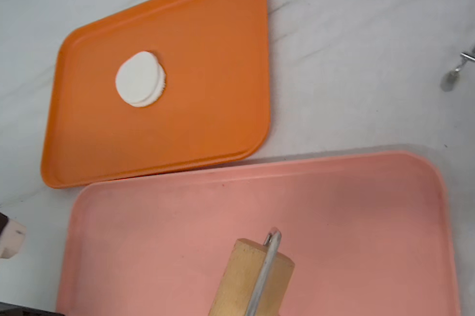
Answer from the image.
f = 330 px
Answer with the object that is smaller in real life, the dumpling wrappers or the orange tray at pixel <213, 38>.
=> the dumpling wrappers
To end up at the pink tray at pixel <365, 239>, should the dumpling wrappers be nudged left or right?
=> right
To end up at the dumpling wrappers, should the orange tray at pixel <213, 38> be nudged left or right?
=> left
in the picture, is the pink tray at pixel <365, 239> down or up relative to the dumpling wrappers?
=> down
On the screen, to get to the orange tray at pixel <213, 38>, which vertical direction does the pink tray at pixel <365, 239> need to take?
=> up
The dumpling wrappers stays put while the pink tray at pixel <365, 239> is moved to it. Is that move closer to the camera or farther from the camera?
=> farther
